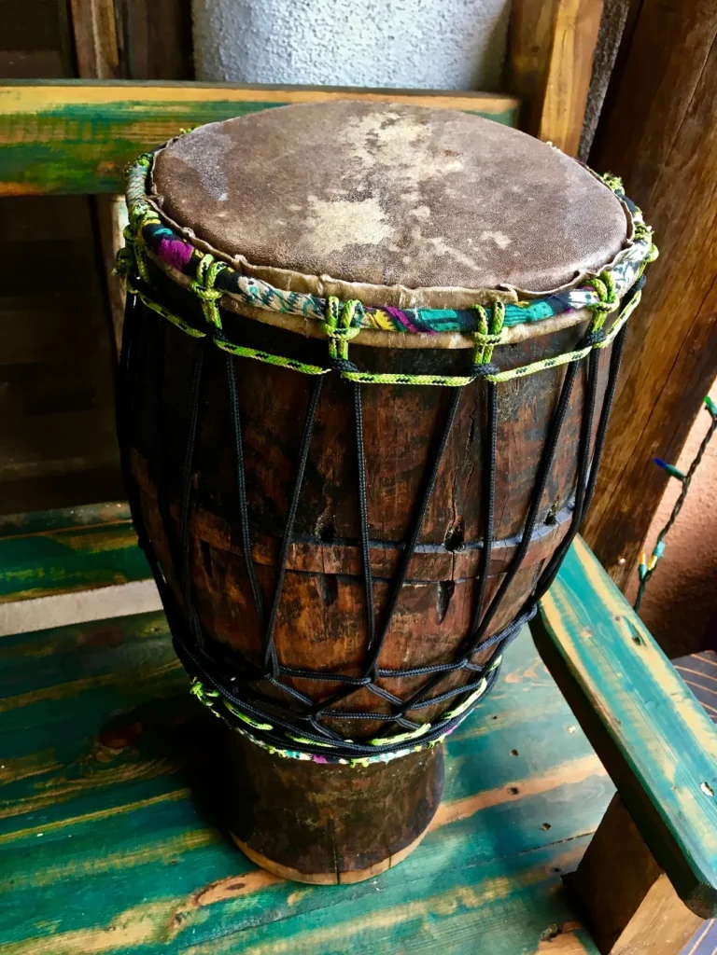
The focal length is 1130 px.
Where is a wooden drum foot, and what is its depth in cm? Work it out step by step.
Pixel: (330, 812)
Endpoints: (227, 810), (435, 810)
Span in pixels = 435 − 227 = 208 px
Real span ≈ 18.7 cm
Distance = focal length × real span / span in pixels = 1130 × 18.7 / 208 = 101.6 cm
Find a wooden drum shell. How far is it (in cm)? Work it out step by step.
Pixel: (332, 505)
Endpoints: (137, 485), (566, 523)
Span in pixels = √((566 − 137)² + (523 − 485)²) = 431 px
Real span ≈ 28.8 cm
Distance = focal length × real span / span in pixels = 1130 × 28.8 / 431 = 75.5 cm
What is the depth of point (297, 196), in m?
0.742
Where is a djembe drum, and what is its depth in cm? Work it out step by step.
Pixel: (359, 439)
Endpoints: (314, 880), (400, 107)
Span in pixels = √((400 − 314)² + (880 − 107)²) = 778 px
Real span ≈ 52.1 cm
Distance = focal length × real span / span in pixels = 1130 × 52.1 / 778 = 75.7 cm
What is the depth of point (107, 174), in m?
1.027
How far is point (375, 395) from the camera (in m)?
0.693
